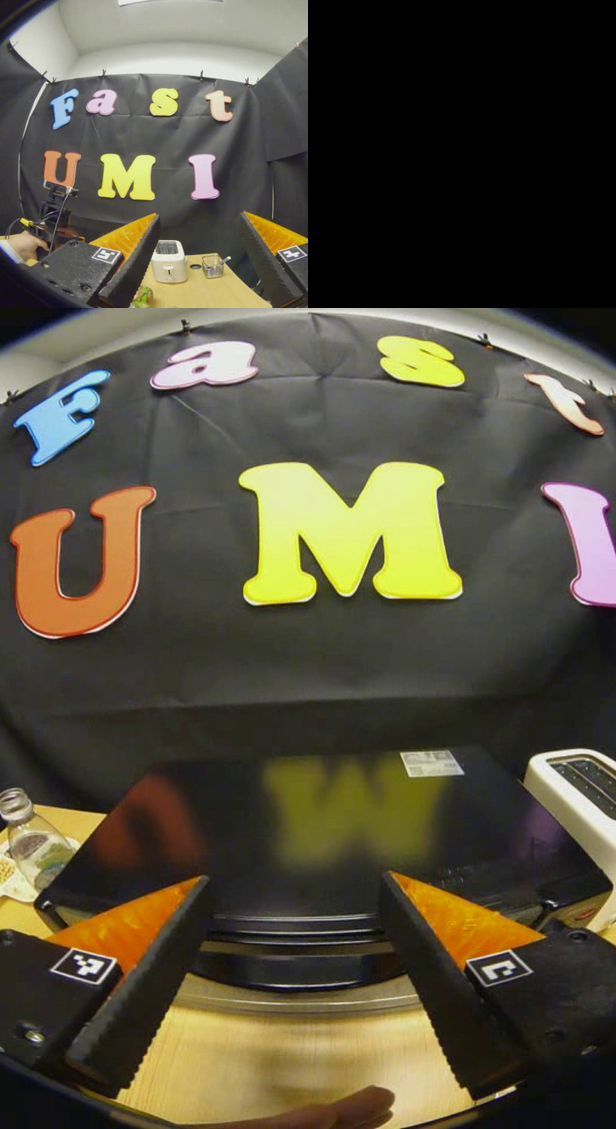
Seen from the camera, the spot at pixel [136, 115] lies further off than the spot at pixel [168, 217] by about 20.7 centimetres.
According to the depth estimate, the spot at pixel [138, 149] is 100.5 centimetres from the camera.
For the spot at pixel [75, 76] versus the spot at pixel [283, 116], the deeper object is the spot at pixel [75, 76].
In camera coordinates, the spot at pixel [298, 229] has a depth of 46.4 centimetres.
